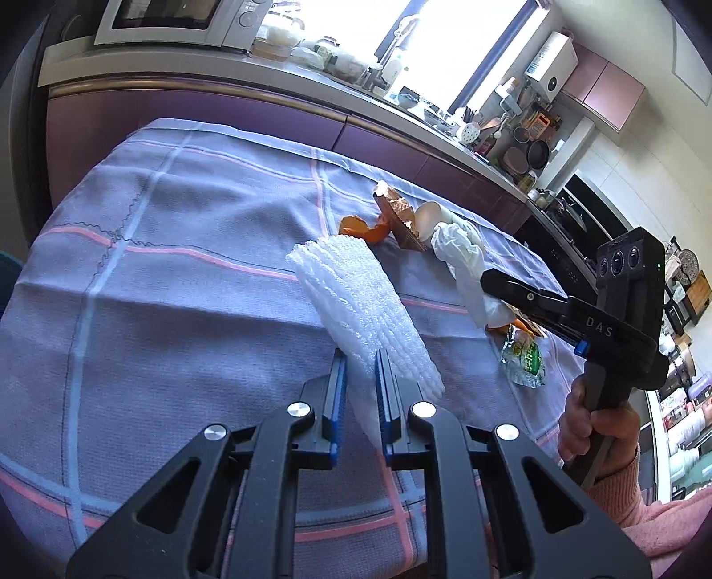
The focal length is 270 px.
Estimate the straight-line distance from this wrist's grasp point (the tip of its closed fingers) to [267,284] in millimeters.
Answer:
77

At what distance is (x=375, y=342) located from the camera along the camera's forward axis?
121 millimetres

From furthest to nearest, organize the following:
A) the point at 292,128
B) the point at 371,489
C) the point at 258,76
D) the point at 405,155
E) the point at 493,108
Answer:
the point at 493,108 > the point at 405,155 > the point at 292,128 > the point at 258,76 > the point at 371,489

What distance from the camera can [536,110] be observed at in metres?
1.463

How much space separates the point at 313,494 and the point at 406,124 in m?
0.798

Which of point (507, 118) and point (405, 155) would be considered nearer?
point (405, 155)

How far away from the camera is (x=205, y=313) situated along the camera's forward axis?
0.416ft

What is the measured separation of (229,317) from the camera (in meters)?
0.135

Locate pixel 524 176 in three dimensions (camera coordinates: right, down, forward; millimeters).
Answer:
(1282, -871, 1718)

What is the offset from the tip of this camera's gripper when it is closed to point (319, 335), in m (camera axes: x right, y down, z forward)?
(-0.023, -0.007, 0.030)

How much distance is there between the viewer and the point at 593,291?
1190 mm

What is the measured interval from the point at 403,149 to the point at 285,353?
29.72 inches

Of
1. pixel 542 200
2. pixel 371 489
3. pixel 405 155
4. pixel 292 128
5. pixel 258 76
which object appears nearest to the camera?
pixel 371 489

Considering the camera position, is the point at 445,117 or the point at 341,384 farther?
the point at 445,117

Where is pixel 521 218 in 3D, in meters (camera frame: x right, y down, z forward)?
(1.029, -0.446, 1.489)

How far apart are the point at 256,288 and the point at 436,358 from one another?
13.7cm

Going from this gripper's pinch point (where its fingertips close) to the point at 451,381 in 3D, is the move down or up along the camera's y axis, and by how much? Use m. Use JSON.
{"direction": "down", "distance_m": 0.034}

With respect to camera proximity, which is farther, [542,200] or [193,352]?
[542,200]

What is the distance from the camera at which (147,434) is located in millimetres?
77

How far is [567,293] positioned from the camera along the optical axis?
4.357ft

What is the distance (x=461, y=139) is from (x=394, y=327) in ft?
5.703

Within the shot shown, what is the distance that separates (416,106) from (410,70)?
0.205 m

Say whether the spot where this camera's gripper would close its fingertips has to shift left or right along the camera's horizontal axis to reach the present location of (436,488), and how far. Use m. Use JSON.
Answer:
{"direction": "right", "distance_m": 0.018}

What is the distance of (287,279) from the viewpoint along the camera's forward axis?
0.578 ft

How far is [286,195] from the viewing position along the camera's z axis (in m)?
0.235

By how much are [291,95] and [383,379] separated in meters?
0.600

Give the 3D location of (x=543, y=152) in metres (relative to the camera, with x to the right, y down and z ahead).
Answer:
(1.468, -1.081, 1.626)
